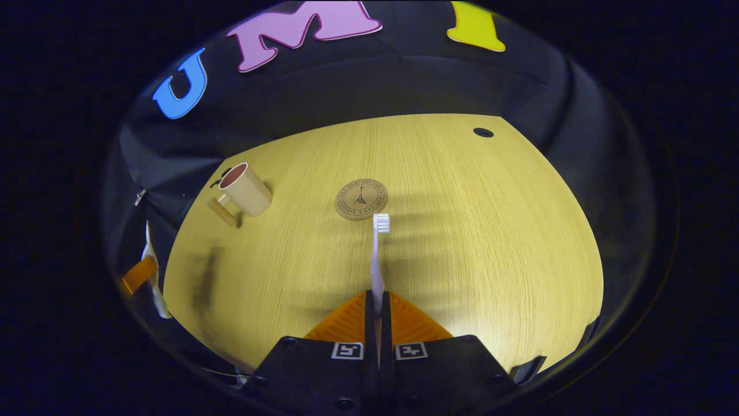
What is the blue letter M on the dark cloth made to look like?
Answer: The M is pink, not blue.
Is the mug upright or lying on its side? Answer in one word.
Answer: Upright
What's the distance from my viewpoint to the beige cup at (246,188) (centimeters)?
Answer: 28.9
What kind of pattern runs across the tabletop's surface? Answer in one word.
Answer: Woodgrain
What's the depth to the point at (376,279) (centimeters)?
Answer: 14.7
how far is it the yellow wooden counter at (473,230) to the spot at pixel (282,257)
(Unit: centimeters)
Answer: 29.6
